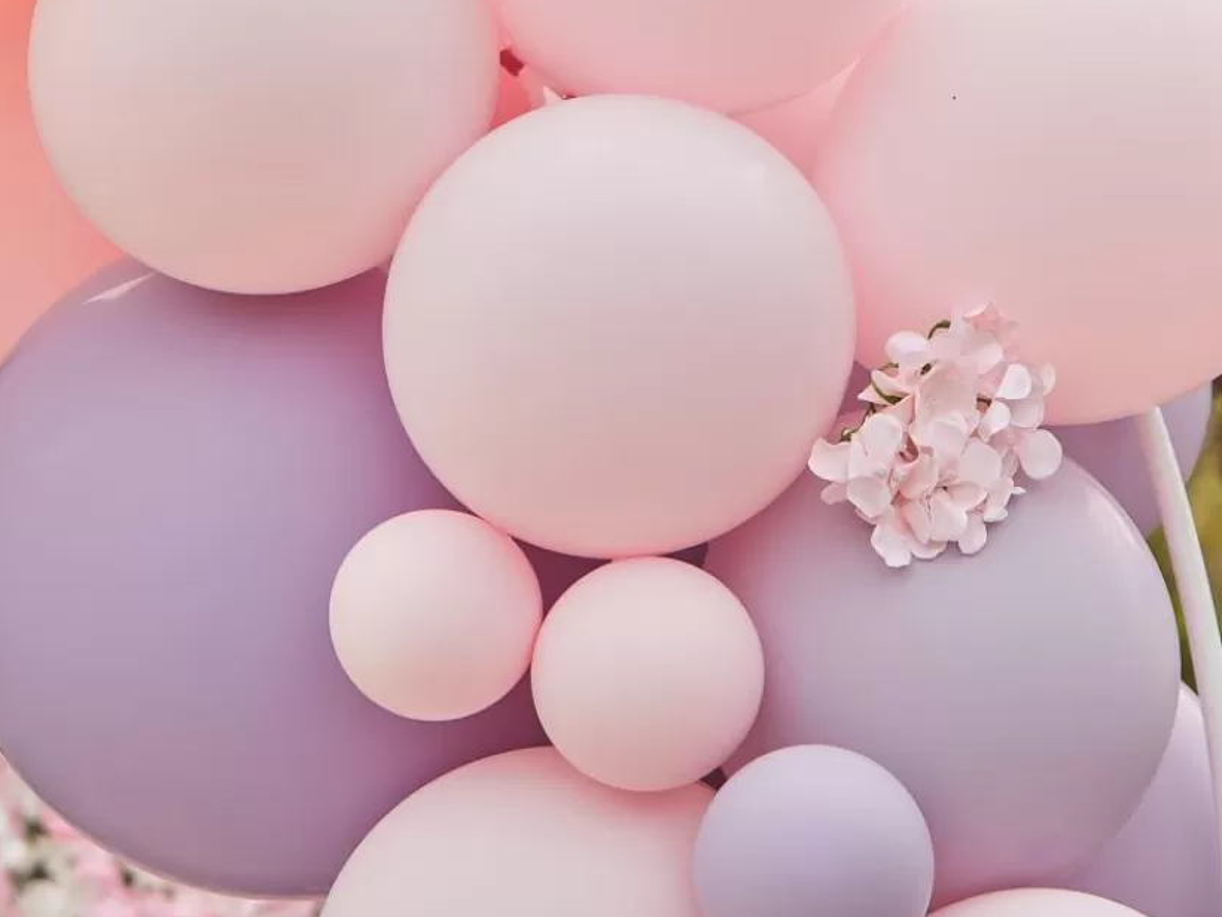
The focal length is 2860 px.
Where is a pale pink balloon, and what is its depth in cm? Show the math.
Pixel: (618, 325)
Endpoints: (404, 419), (832, 231)
Size in the image = √((832 − 404)² + (419 − 231)²) = 467 px
Physical size ≈ 25.4 cm
Distance from the camera = focal length × physical size / size in the image = 2860 × 25.4 / 467 = 155.6 cm
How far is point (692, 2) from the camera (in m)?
1.596
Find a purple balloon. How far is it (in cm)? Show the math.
Pixel: (191, 578)
Endpoints: (128, 265), (258, 895)
Size in the image = √((258 − 128)² + (895 − 265)²) = 643 px
Physical size ≈ 37.3 cm
Distance from the camera = focal length × physical size / size in the image = 2860 × 37.3 / 643 = 165.9 cm
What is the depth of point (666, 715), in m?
1.535
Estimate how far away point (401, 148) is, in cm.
161.8
